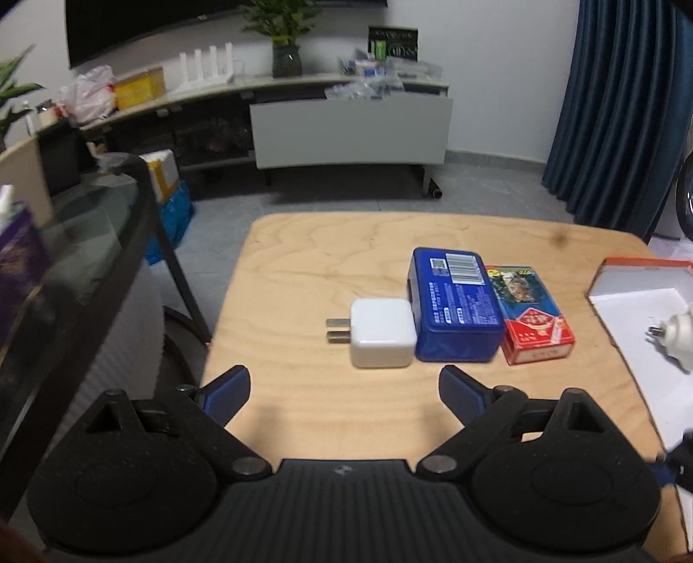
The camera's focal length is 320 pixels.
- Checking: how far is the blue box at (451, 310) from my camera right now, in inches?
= 8.1
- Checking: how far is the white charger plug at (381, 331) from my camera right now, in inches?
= 7.9
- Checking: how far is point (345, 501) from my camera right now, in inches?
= 2.0
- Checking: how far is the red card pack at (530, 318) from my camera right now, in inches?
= 8.5
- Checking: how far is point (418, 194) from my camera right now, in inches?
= 47.4
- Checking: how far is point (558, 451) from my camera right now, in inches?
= 2.2
